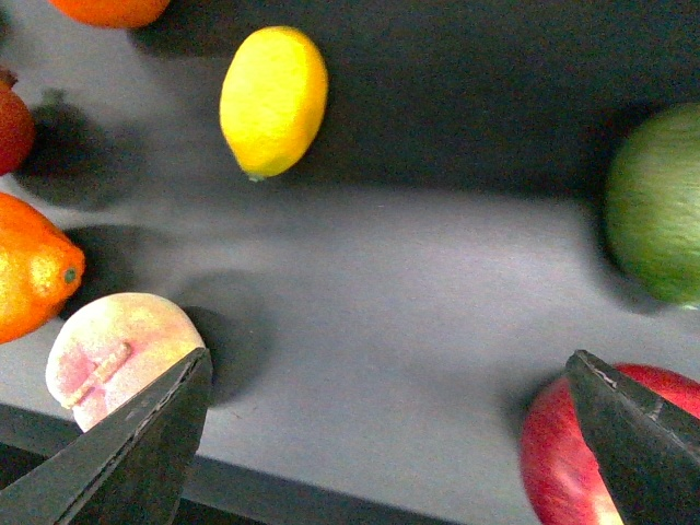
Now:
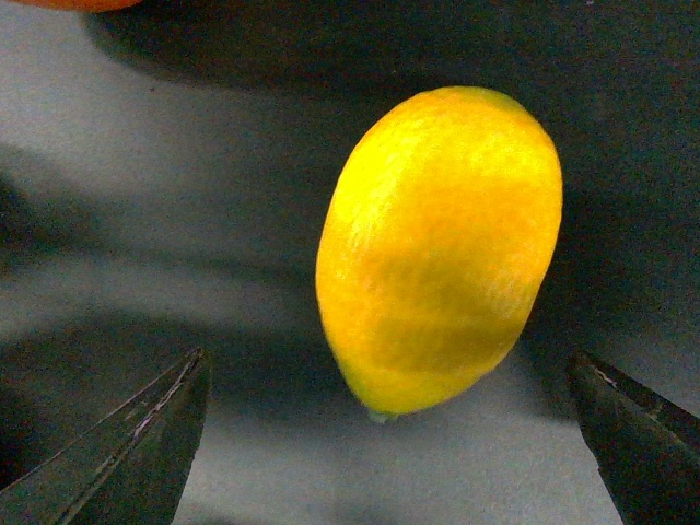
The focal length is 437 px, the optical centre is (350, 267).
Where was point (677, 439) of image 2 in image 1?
on the gripper
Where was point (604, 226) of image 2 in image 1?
[393, 110]
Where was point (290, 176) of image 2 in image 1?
hidden
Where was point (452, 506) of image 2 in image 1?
[324, 255]
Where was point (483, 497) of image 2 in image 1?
[339, 248]
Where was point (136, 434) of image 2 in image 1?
on the gripper
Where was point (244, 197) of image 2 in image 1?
hidden
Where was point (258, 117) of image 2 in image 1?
hidden
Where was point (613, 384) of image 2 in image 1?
on the gripper
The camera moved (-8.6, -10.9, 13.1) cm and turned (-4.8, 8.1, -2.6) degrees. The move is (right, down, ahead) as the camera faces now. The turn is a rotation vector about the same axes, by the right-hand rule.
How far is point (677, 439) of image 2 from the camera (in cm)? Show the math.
Match in image 1: it moves with the camera, so can't triangulate
Estimated depth ≈ 7.1 cm
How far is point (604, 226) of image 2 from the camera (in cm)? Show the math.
Match in image 1: (393, 110)
Lens distortion: small
Without the rotation = (393, 110) rotated by (4.8, -8.1, 2.6) degrees = (340, 69)
Shift in x = 340 - 604 = -264 px
Pixels from centre = 340 - 350 = -10 px
Depth = (focal length × move right - pixels from centre × move ahead) / shift = (437 × (-8.6) - (-10) × 13.1) / (-264) = (-3758.2 - (-131)) / (-264) = -3627.2 / (-264) = 13.7 cm
